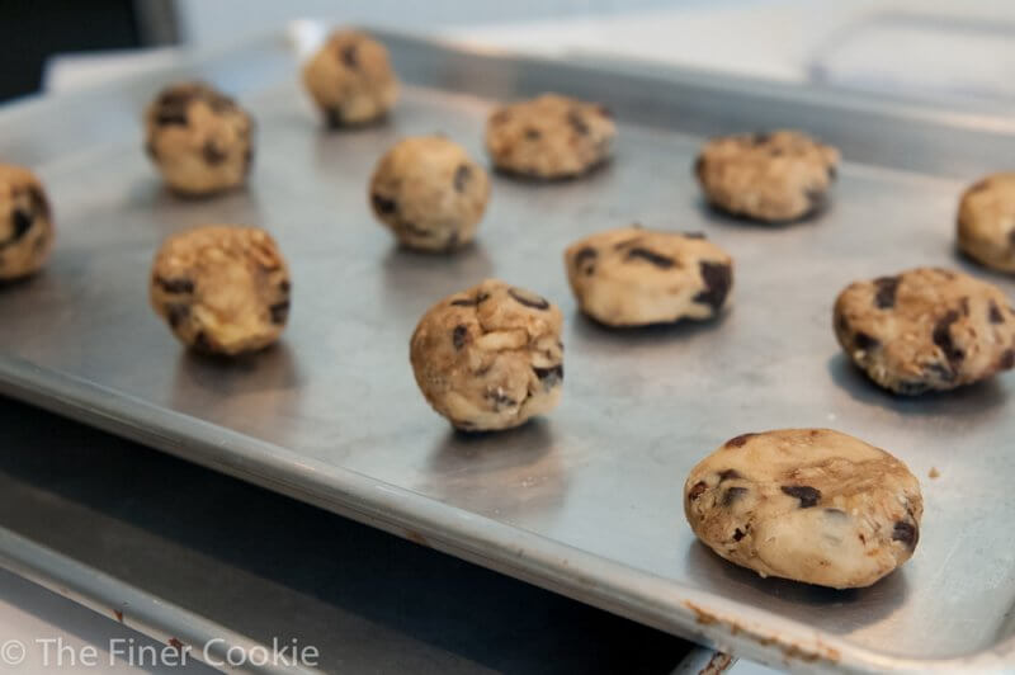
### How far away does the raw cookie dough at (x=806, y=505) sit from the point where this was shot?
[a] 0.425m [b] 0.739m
a

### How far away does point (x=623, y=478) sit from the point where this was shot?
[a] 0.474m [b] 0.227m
a

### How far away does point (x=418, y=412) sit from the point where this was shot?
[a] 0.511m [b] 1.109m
a

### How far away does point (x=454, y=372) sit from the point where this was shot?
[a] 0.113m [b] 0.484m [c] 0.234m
b

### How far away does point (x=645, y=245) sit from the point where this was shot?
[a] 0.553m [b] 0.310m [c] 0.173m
a

